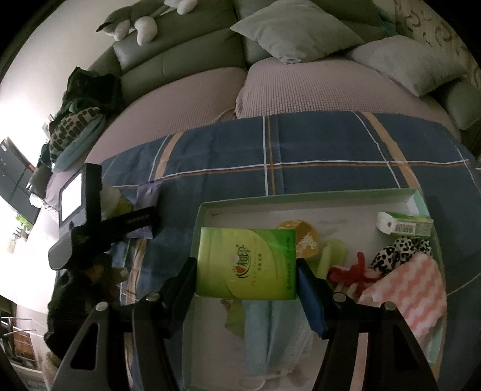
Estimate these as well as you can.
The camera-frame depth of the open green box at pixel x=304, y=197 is 20.4 centimeters.
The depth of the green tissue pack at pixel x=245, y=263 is 10.6 centimeters.
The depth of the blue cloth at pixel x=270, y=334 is 13.0 centimeters.
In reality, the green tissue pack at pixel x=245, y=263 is 5.9 centimeters wide.
